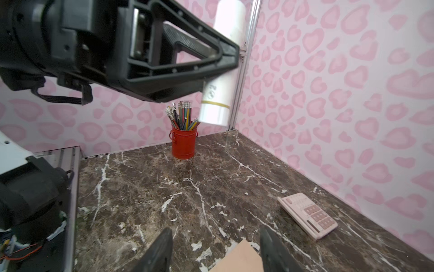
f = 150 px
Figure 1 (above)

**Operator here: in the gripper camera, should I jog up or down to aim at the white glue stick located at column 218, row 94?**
up

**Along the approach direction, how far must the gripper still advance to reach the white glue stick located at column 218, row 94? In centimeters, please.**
5.6 cm

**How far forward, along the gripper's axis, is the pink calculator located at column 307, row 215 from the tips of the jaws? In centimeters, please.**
21.7 cm

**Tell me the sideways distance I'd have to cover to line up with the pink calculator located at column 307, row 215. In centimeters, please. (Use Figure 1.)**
right: 25.5 cm

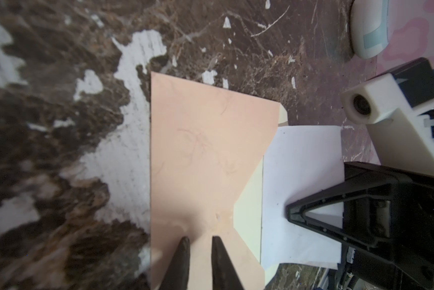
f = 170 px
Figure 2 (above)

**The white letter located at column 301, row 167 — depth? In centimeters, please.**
15.9 cm

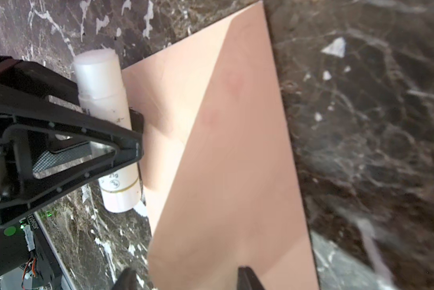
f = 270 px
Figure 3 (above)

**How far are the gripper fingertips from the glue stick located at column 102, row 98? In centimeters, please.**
8.2 cm

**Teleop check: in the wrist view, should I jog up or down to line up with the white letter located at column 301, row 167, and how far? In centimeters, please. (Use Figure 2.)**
up: 0.3 cm

